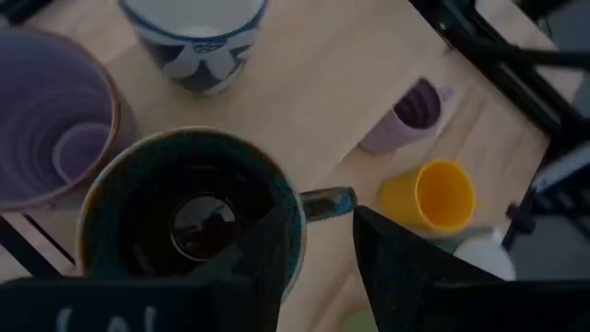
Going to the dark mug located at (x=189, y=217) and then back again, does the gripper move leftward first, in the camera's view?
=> yes
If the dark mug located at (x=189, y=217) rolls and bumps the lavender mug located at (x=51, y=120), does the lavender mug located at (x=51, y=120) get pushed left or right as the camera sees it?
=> left
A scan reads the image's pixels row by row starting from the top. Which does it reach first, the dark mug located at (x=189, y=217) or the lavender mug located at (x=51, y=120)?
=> the lavender mug
